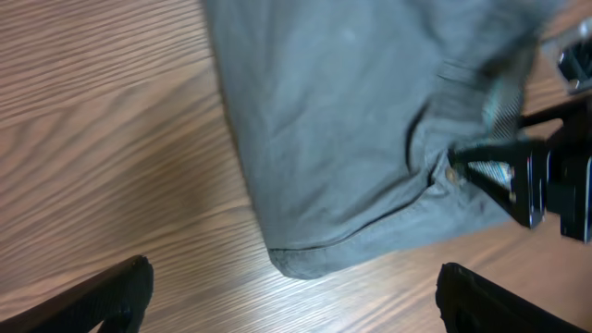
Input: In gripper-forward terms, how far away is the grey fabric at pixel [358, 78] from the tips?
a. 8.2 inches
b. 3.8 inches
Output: a. 8.2 inches
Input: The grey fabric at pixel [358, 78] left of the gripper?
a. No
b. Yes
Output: a. No
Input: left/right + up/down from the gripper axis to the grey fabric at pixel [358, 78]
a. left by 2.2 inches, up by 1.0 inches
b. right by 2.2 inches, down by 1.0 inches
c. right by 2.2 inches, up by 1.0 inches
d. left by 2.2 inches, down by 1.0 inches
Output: c. right by 2.2 inches, up by 1.0 inches
